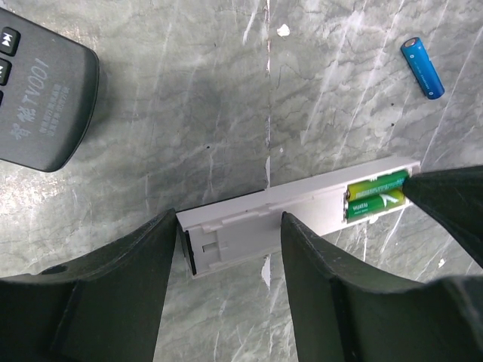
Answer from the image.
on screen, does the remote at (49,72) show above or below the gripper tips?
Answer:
above
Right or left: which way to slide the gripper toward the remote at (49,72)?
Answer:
left
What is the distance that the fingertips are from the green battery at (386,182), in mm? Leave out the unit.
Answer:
97
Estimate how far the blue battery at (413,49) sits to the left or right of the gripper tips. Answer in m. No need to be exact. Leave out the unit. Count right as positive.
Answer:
0.11
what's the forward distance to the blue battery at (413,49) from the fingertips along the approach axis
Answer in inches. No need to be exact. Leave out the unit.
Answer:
4
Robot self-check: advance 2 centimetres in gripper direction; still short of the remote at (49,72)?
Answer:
no
